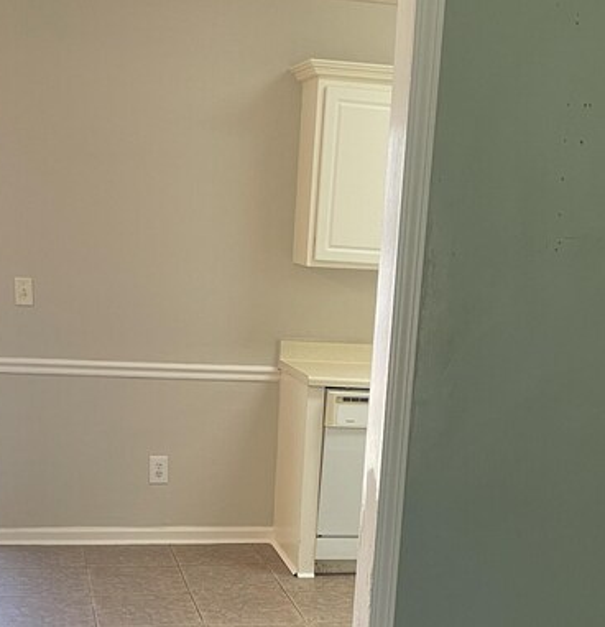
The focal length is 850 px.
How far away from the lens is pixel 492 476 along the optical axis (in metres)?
1.88

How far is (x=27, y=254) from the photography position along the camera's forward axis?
361cm

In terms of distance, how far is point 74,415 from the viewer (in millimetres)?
3716

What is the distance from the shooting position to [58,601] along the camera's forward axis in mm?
3153

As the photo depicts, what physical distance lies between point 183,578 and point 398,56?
2.44 metres

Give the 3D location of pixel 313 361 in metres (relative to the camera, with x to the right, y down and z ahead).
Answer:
(0.05, 0.22, 3.79)

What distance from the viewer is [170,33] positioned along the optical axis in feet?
12.0

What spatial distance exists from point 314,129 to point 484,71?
78.3 inches

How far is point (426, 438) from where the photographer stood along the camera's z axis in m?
1.83

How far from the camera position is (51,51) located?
3.56 m

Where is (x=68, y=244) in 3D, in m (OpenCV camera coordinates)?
(-1.01, -0.29, 3.64)

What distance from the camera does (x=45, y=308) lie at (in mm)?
3648

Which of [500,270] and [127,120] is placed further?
[127,120]

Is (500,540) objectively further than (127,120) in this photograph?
No

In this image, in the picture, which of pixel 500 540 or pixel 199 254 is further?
pixel 199 254

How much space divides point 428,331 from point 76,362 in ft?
7.47

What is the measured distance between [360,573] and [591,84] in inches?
45.4

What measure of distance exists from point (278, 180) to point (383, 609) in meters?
2.39

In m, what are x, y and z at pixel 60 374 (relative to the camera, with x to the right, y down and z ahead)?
(-1.07, 0.27, 3.68)

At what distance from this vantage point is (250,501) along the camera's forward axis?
13.0 feet

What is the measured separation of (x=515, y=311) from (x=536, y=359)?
0.12 m
